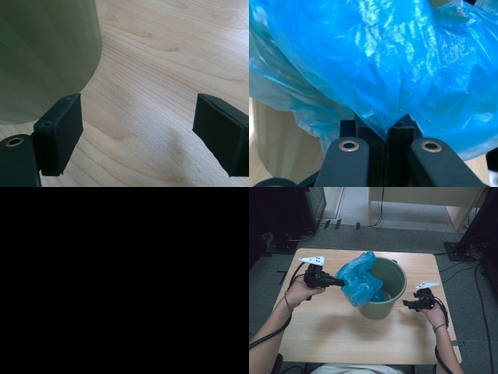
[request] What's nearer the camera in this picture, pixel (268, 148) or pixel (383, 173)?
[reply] Pixel (383, 173)
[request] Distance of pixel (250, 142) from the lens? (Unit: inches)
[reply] ~10.7 inches
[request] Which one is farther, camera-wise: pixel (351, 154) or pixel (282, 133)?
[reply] Pixel (282, 133)
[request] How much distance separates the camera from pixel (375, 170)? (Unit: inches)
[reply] ~3.3 inches
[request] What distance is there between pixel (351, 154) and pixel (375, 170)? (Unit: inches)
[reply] ~0.8 inches
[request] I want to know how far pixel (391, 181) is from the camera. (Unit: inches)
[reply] ~3.4 inches
